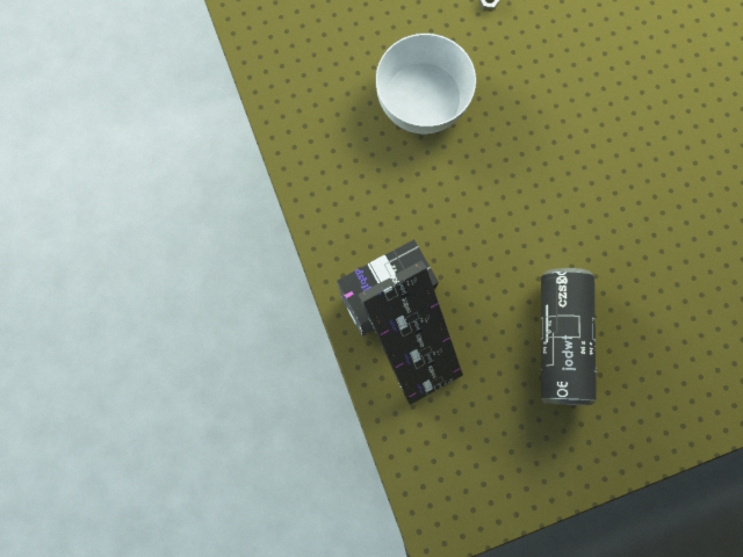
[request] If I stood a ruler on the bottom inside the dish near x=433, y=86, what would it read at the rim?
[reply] About 0.043 metres
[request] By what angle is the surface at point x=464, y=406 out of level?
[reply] About 0°
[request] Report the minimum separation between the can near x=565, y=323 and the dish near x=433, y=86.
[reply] About 0.186 metres
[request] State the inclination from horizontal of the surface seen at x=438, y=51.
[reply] About 75°
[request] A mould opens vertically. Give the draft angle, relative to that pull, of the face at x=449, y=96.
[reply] About 90°
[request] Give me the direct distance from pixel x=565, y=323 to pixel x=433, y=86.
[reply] About 0.304 metres
